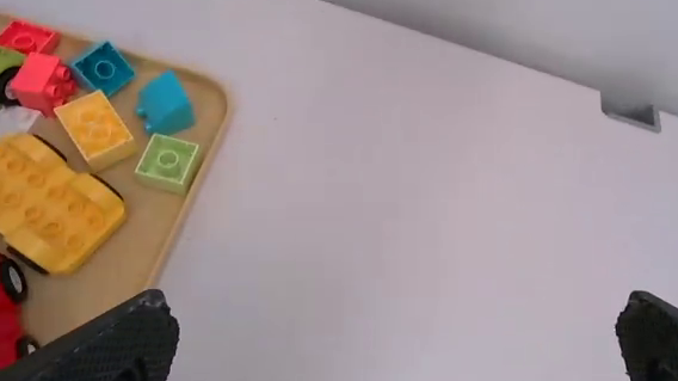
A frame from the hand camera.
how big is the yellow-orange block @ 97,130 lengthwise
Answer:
5.2 centimetres
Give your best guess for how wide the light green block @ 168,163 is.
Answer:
3.7 centimetres
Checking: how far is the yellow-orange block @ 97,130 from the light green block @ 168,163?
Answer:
5.1 centimetres
